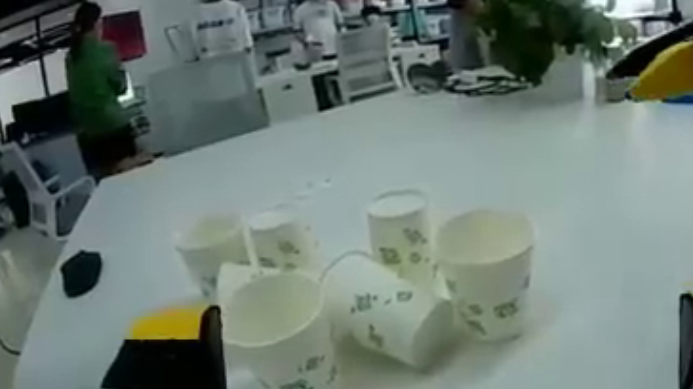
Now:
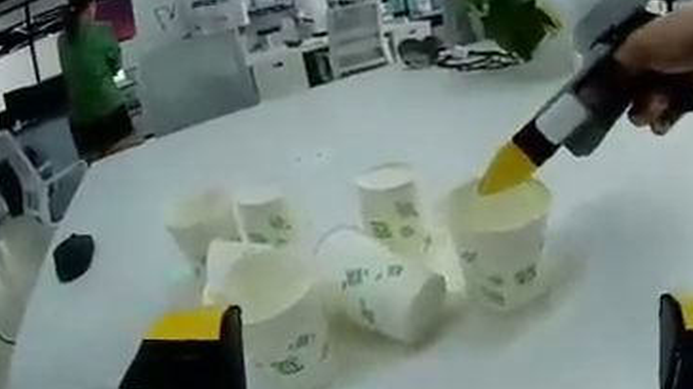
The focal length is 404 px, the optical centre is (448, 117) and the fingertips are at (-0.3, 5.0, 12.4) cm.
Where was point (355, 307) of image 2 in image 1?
[363, 332]
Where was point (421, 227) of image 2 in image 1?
[430, 254]
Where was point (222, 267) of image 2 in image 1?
[232, 289]
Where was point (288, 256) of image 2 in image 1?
[297, 280]
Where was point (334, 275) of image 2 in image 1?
[343, 300]
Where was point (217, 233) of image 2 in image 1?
[228, 256]
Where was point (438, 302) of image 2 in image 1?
[446, 327]
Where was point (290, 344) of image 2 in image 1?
[299, 367]
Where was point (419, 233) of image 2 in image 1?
[428, 260]
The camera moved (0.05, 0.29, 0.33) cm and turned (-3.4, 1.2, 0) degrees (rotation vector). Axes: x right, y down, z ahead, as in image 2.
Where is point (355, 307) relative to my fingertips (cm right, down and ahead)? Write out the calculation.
In image 1: (363, 332)
Lens distortion: too large to triangulate
Depth by eye ≈ 24.2 cm
Right of the camera ≈ -6.2 cm
Down from the camera ≈ 12.6 cm
Offset = (right, down, depth) − fingertips = (-6.2, 12.6, 24.2) − (-0.3, 5.0, 12.4) = (-5.9, 7.6, 11.8) cm
Between the fingers? no
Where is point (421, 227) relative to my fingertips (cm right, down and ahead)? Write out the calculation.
In image 1: (430, 254)
Lens distortion: small
Without the rotation = (430, 254) rotated by (3.4, -1.2, 0) degrees = (422, 228)
Shift in x = 422 − 421 = 1 px, too small to triangulate
Depth by eye ≈ 32.6 cm
Right of the camera ≈ -2.2 cm
Down from the camera ≈ 9.1 cm
Offset = (right, down, depth) − fingertips = (-2.2, 9.1, 32.6) − (-0.3, 5.0, 12.4) = (-1.9, 4.1, 20.2) cm
Between the fingers? no
